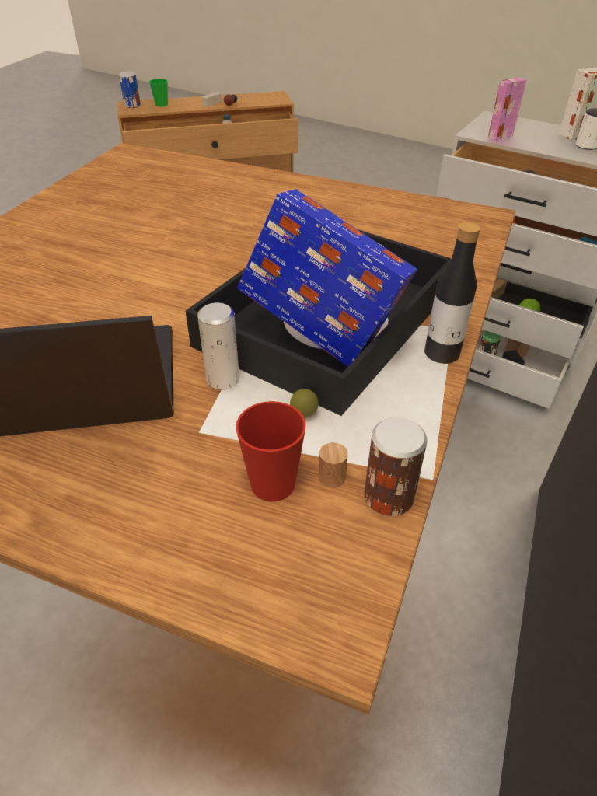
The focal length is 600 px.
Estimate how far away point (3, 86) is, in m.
5.039
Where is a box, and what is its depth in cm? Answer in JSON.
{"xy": [323, 276], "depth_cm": 89.7}
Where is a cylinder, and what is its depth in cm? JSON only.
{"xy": [333, 465], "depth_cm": 77.8}
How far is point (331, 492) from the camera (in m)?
0.805
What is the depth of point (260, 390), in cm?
94.9
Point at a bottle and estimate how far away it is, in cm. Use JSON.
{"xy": [453, 299], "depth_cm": 91.6}
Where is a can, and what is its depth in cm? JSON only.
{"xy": [219, 345], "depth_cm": 88.4}
